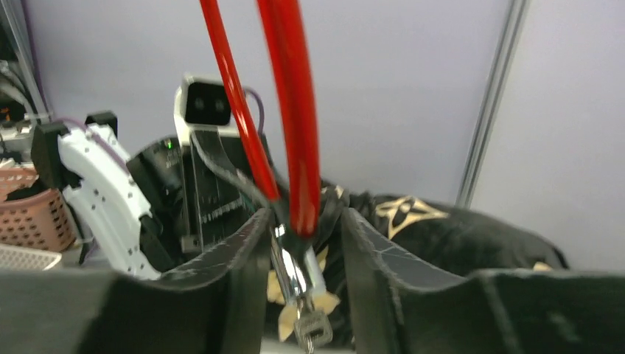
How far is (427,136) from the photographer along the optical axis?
82.8 cm

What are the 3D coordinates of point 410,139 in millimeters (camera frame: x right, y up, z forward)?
(257, 99, 826)

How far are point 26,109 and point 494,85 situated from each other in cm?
103.1

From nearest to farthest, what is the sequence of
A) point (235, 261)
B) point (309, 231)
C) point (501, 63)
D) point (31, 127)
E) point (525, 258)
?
point (235, 261)
point (309, 231)
point (525, 258)
point (31, 127)
point (501, 63)

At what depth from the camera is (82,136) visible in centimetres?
41.5

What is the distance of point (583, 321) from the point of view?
3.1cm

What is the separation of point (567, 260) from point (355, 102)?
549 mm

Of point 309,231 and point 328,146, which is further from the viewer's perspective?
point 328,146

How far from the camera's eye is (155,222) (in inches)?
13.67

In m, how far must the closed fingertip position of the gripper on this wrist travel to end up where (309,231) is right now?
0.01

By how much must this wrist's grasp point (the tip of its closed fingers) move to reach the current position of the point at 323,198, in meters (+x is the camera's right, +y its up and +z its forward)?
(0.029, -0.026, 0.518)

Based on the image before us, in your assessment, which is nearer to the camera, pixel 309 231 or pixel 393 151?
pixel 309 231

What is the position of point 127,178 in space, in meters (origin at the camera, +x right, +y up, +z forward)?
(-0.228, 0.000, 0.395)

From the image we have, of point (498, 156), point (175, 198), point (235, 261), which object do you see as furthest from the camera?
point (498, 156)

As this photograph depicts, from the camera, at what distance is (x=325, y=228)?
559mm

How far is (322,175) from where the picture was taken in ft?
2.75

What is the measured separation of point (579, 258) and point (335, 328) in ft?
1.61

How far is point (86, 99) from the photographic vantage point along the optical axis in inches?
26.51

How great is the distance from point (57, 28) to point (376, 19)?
634 mm

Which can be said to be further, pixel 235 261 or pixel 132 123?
pixel 132 123

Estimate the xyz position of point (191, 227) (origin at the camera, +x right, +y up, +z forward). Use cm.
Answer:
(-9.1, -3.8, 24.4)

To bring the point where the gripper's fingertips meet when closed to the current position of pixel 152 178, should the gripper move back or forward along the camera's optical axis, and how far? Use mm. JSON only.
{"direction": "forward", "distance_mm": 174}

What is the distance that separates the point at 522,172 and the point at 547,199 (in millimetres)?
83

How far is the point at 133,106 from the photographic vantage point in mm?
692

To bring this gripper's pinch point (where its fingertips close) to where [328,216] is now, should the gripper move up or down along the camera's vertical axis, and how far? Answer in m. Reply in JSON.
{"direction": "down", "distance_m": 0.052}

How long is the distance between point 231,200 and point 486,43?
761mm

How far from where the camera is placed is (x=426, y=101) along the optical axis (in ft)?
2.56
